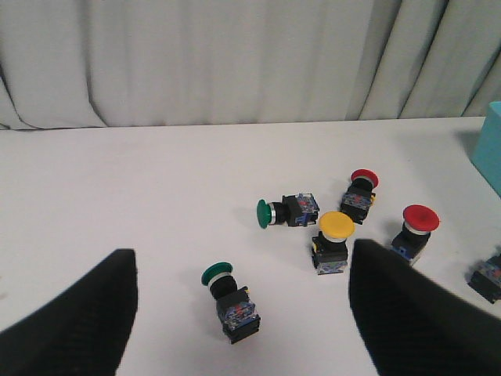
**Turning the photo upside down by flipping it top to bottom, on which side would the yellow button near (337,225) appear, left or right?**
right

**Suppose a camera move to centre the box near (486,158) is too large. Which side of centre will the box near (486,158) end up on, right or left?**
left

